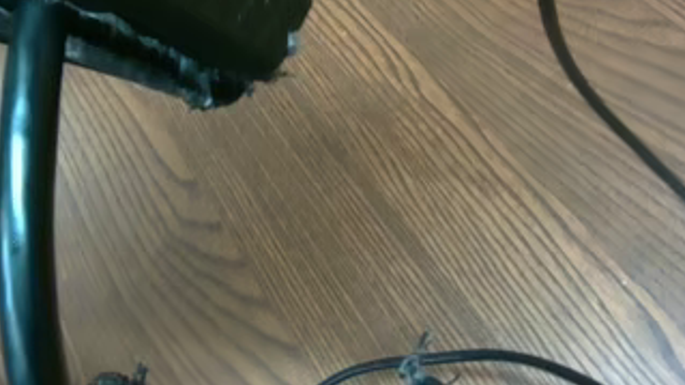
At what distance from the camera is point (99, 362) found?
42.7 centimetres

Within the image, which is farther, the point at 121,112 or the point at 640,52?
the point at 121,112

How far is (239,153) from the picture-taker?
459 millimetres

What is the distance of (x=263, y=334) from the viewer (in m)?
0.41

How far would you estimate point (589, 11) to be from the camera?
1.415 feet

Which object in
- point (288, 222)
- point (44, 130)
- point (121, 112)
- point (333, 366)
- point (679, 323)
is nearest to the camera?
point (44, 130)

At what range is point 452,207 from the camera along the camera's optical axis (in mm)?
405

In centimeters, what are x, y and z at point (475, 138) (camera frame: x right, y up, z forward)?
(7.8, 3.2, 41.8)

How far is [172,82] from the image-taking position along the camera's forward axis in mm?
76

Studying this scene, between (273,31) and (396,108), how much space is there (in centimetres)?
37.2

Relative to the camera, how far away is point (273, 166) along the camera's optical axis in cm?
44.7

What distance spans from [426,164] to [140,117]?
0.21 metres

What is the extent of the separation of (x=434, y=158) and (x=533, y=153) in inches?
2.19

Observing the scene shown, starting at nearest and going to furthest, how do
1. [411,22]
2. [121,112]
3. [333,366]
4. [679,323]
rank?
[679,323], [333,366], [411,22], [121,112]

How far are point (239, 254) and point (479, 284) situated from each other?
144mm

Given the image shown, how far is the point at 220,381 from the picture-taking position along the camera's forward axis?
401 millimetres

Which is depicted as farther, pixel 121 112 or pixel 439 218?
pixel 121 112

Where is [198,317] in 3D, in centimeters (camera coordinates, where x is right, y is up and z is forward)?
(-8.8, -7.5, 42.1)

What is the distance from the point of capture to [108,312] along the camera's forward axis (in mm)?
439

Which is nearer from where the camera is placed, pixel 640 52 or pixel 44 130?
pixel 44 130

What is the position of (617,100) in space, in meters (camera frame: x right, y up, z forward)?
(0.154, 0.052, 0.404)

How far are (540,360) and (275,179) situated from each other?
187 mm

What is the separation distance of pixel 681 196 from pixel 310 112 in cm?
21.9
